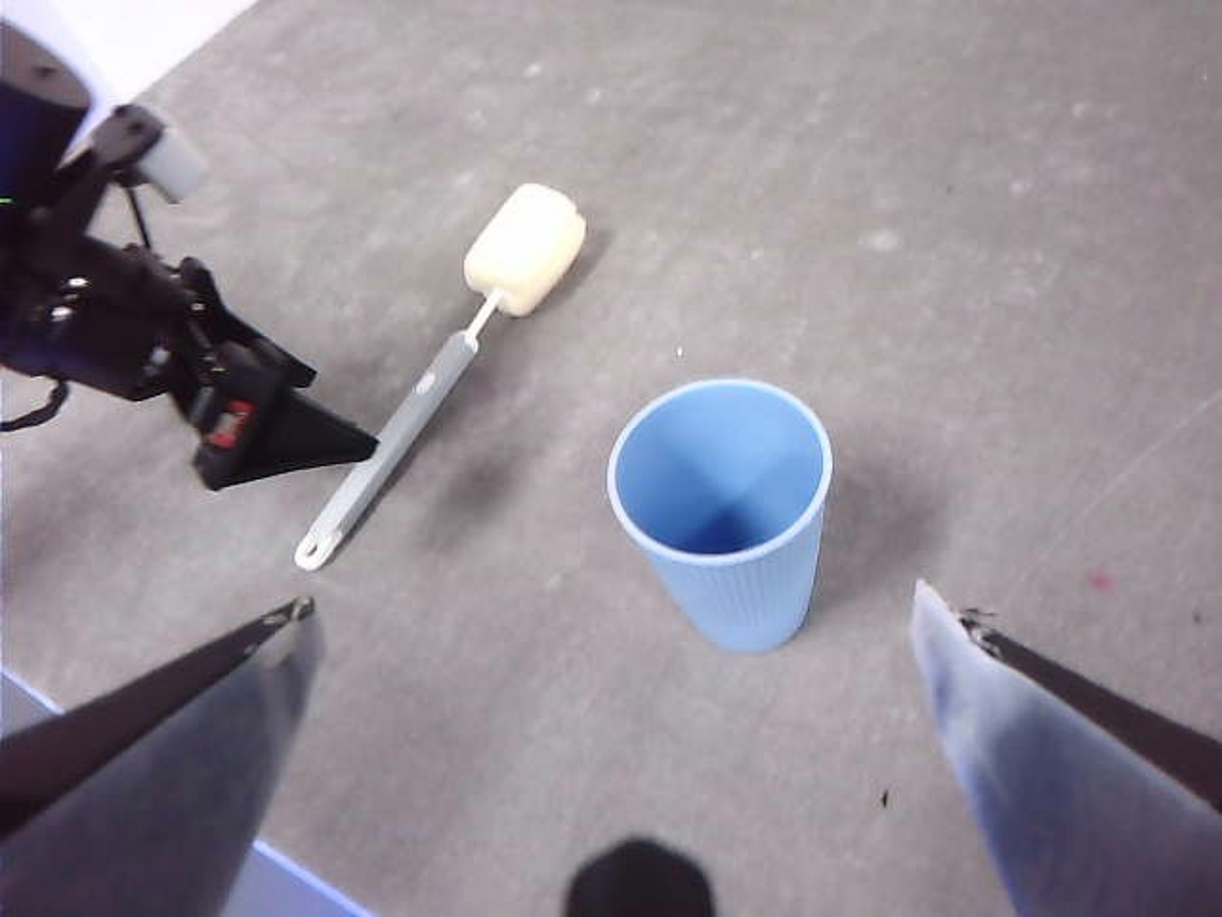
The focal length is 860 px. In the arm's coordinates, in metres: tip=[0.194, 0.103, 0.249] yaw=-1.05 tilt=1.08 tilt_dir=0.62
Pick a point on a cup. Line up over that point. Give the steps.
Cup: at (718, 472)
Spot straight below the gripper: below the picture
Error right in the picture ~ 0.011 m
Error up in the picture ~ 0.162 m
Picture right, in the arm's axes = (cos(yaw), sin(yaw)) = (cos(-1.05), sin(-1.05)) = (0.498, -0.867)
Picture up, in the arm's axes = (-sin(yaw), cos(yaw)) = (0.867, 0.498)
Move = error right * picture right + error up * picture up = 0.011 * (0.498, -0.867) + 0.162 * (0.867, 0.498) = (0.146, 0.071) m
Target = tip + move = (0.194, 0.103) + (0.146, 0.071) = (0.340, 0.174) m
Distance to move = sqrt(0.146**2 + 0.071**2) = 0.162 m
Already lined up (within 0.02 m)? 0.162 >= 0.02, so no
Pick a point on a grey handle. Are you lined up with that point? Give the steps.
Grey handle: at (337, 520)
Spot straight below the gripper: below the picture
Error right in the picture ~ -0.197 m
Error up in the picture ~ 0.204 m
Picture right, in the arm's axes = (cos(yaw), sin(yaw)) = (cos(-1.05), sin(-1.05)) = (0.498, -0.867)
Picture up, in the arm's axes = (-sin(yaw), cos(yaw)) = (0.867, 0.498)
Move = error right * picture right + error up * picture up = -0.197 * (0.498, -0.867) + 0.204 * (0.867, 0.498) = (0.079, 0.272) m
Target = tip + move = (0.194, 0.103) + (0.079, 0.272) = (0.273, 0.375) m
Distance to move = sqrt(0.079**2 + 0.272**2) = 0.283 m
Lined up (within 0.02 m)? 0.283 >= 0.02, so no
